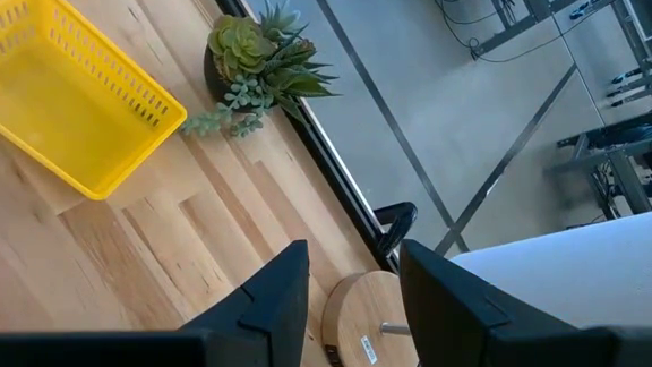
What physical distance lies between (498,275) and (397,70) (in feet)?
7.463

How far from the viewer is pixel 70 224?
31.1 cm

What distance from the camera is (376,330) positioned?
0.443m

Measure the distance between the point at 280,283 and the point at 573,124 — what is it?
185.88 inches

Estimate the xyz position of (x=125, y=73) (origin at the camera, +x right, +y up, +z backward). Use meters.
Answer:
(-0.181, 0.100, -0.329)

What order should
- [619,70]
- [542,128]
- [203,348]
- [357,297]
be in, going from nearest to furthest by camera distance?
[203,348], [357,297], [542,128], [619,70]

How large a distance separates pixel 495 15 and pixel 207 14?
3690 millimetres

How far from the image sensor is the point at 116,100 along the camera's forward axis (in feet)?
1.167

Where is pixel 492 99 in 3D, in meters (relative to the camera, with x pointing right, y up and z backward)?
(1.407, 0.710, -3.119)

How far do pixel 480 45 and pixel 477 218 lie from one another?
4.980 ft

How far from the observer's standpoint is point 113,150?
348 mm

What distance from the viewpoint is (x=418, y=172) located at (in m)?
2.256

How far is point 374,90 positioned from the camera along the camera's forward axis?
2203 millimetres

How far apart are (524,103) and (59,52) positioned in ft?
12.579

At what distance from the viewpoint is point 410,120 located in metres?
2.344

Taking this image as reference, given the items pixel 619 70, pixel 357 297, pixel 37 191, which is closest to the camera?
pixel 37 191

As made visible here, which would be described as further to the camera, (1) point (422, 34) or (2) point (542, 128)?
(2) point (542, 128)

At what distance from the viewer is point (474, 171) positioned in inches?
104.61

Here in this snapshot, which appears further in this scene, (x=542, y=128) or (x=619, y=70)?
(x=619, y=70)

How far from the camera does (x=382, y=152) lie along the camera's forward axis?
6.886ft

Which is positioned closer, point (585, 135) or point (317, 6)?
point (317, 6)

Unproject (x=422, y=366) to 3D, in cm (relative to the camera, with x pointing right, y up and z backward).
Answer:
(2.3, -4.4, -8.7)

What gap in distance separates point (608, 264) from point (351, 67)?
80.11 inches
